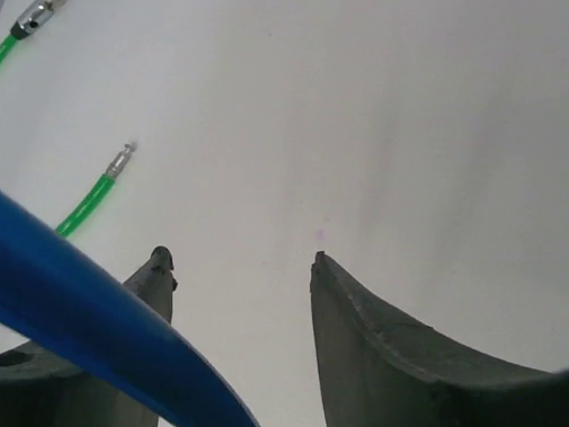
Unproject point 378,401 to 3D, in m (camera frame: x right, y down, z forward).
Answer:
(0.014, 0.029, 0.077)

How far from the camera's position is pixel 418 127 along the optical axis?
0.309 meters

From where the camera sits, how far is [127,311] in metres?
0.071

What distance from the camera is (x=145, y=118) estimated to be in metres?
0.427

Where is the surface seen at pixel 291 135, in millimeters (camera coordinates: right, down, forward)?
(4, -56, 351)

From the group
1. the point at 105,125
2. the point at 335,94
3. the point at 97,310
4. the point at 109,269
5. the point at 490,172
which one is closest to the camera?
the point at 97,310

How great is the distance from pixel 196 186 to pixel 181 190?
1.5 cm

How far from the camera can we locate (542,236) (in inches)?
10.37

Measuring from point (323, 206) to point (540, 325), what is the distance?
139mm

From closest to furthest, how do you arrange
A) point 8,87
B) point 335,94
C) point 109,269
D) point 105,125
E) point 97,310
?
point 97,310 < point 335,94 < point 109,269 < point 105,125 < point 8,87

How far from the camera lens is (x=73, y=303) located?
0.206 ft

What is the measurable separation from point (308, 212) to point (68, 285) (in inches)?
10.66

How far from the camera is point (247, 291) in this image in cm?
33.4

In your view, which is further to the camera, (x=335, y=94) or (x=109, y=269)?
(x=109, y=269)

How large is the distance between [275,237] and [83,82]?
0.292 m

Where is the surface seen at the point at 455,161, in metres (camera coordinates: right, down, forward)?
(0.100, -0.031, 0.294)

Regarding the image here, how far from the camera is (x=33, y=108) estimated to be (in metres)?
0.514

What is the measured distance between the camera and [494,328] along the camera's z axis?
26.2 cm

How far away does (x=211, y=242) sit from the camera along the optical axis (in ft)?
1.175

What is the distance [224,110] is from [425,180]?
0.558 feet

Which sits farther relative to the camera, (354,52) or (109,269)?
(109,269)

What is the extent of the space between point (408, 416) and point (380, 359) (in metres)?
0.013

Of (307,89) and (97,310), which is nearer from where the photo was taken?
(97,310)
